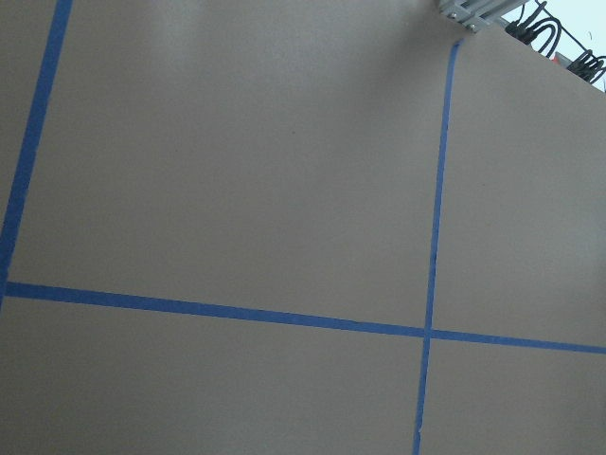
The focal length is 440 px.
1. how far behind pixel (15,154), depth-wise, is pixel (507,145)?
10.2 inches
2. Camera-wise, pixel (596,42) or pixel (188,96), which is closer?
pixel (188,96)
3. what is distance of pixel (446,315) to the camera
19.6 inches
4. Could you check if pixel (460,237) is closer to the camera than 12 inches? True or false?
false
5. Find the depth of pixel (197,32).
14.9 inches
